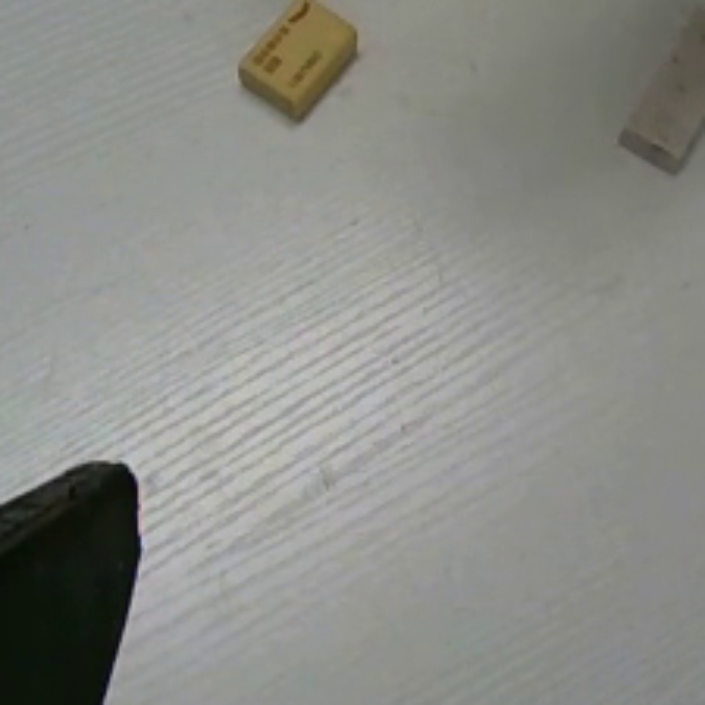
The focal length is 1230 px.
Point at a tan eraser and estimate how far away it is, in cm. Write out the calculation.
Pixel: (299, 54)
Edge pixels: (265, 98), (337, 14)
Size in pixels = sqrt((337 - 265)^2 + (98 - 14)^2) = 111 px
Actual size: about 3.5 cm
Distance = focal length * actual size / size in pixels = 1230 * 3.5 / 111 = 38.8 cm
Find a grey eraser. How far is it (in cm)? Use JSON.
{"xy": [684, 89], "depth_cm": 39.1}
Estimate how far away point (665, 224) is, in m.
0.387
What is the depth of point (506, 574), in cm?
34.8
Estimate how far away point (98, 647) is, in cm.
13.7
